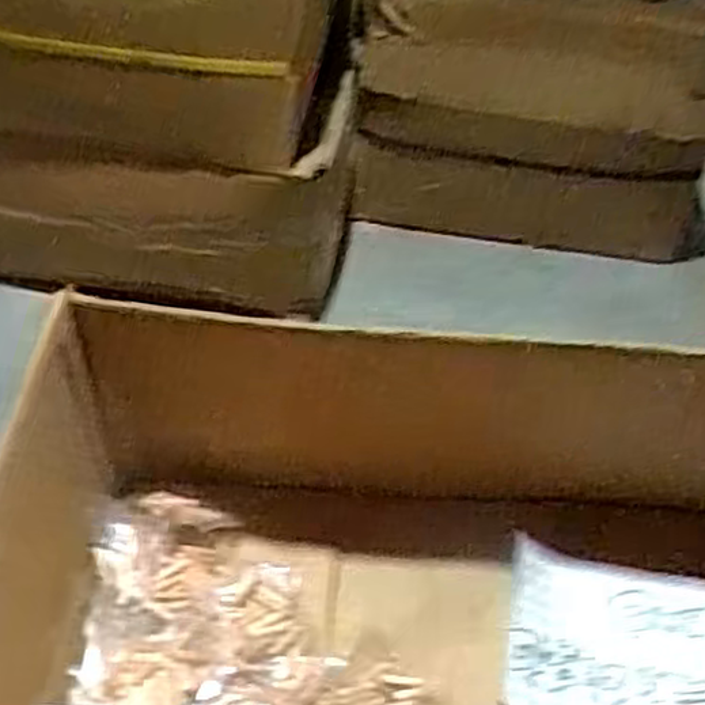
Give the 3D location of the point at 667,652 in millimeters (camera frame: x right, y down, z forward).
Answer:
(226, 216, 714)

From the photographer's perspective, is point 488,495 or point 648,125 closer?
point 488,495

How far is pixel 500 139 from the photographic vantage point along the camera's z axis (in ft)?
3.41

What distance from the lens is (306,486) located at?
0.81m

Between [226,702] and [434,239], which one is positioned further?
[434,239]

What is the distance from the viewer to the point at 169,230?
37.28 inches

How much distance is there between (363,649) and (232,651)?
0.316ft

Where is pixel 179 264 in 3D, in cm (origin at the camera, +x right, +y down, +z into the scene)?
(-17.4, -8.9, 97.6)

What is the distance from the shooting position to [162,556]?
0.73 meters

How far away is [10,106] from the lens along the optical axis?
33.92 inches

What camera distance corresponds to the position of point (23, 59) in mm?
827

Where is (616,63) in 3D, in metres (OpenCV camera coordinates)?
(0.263, -0.290, 0.987)

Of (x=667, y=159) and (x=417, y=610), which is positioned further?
(x=667, y=159)

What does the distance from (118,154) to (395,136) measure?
0.31 m

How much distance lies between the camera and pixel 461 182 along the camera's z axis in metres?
1.09

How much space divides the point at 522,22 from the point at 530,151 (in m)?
0.14

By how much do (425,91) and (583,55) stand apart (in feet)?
0.52

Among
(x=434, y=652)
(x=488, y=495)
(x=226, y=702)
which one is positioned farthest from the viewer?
(x=488, y=495)

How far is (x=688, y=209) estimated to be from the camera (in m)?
1.13

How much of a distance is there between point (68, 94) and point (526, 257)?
1.784 ft

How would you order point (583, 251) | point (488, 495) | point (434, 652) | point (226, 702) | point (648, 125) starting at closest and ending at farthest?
point (226, 702) → point (434, 652) → point (488, 495) → point (648, 125) → point (583, 251)

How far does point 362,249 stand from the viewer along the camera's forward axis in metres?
1.14

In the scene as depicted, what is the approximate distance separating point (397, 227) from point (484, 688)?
0.59 m
